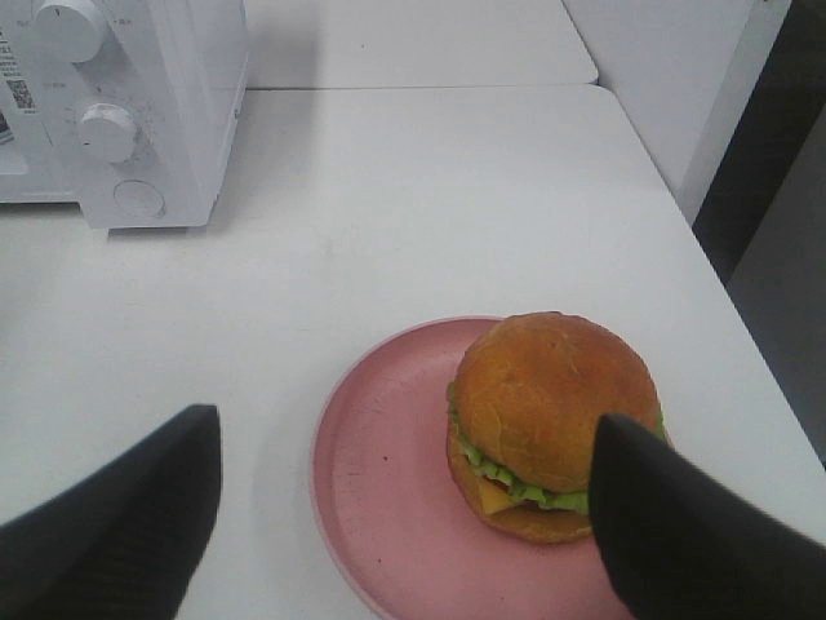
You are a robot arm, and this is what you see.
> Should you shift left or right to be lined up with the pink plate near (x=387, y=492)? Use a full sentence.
To line up with the pink plate near (x=387, y=492), the gripper must shift left.
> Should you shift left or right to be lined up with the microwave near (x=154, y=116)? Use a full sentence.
To line up with the microwave near (x=154, y=116), the gripper must shift left.
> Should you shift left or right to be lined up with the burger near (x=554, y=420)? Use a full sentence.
To line up with the burger near (x=554, y=420), the gripper must shift right.
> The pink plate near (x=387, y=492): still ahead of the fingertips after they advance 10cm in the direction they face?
Yes
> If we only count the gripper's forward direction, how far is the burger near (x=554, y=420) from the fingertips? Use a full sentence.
The approach depth from the fingertips to the burger near (x=554, y=420) is about 15.6cm.
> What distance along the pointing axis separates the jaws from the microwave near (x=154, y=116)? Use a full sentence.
Moving straight along its axis, the tool tip reaches the level of the microwave near (x=154, y=116) after 35.5cm.
